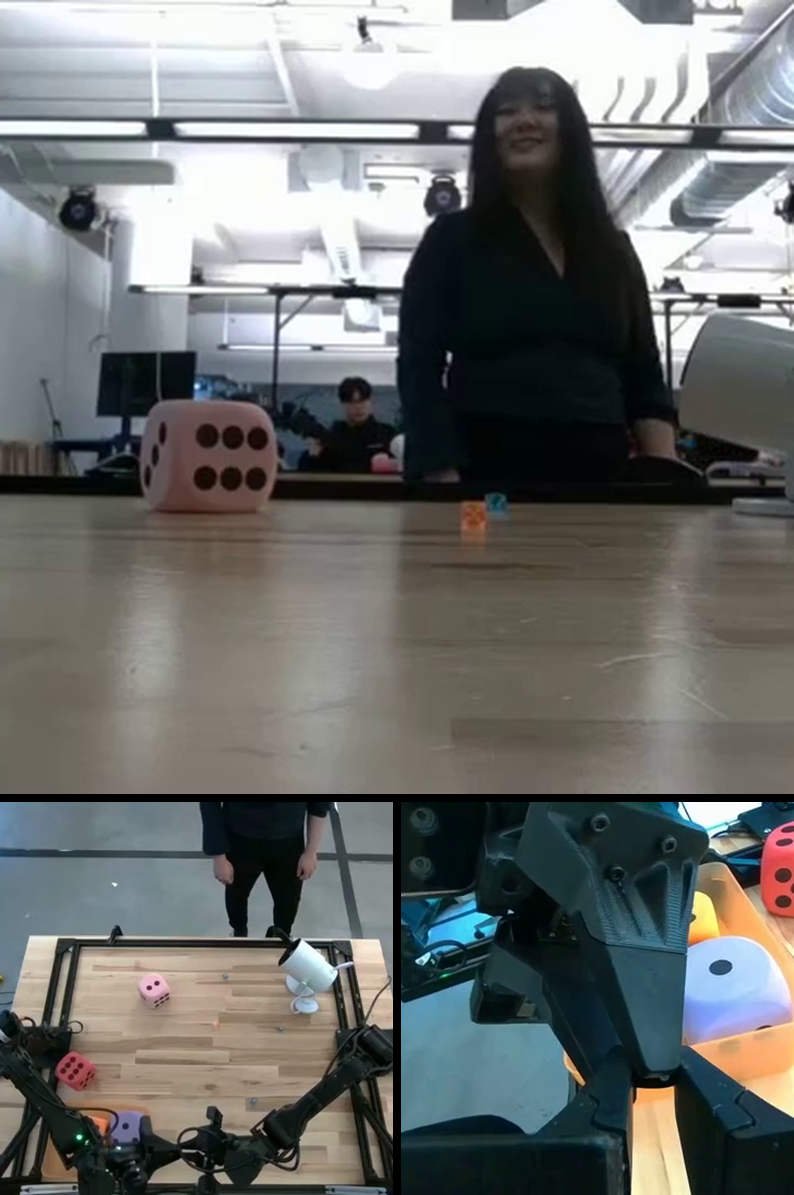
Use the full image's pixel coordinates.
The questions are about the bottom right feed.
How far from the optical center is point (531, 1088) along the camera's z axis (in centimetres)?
142.5

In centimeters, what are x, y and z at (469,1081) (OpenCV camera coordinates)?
(-55.8, 36.6, 157.8)

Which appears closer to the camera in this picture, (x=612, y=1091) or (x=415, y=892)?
(x=612, y=1091)

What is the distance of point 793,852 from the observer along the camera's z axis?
0.340 metres

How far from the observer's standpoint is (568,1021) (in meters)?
0.135

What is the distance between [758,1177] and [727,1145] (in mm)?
10

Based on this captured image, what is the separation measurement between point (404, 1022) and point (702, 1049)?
223.0cm

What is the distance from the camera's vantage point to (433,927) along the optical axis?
279.8 centimetres

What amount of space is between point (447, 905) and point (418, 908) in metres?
0.247

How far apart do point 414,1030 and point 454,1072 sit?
548mm

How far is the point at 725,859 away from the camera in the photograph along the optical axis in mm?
431

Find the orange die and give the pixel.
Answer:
[702,916]

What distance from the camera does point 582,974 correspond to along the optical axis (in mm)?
156

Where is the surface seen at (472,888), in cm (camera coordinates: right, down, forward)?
(-5.3, -4.7, 15.3)

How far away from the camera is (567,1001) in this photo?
5.56 inches

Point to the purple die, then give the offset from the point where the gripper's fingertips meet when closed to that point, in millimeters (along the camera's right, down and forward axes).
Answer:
(735, 992), offset (78, -22, 129)

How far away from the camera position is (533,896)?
0.502ft

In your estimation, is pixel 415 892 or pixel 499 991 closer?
pixel 415 892

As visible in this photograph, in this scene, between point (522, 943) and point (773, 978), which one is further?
point (773, 978)
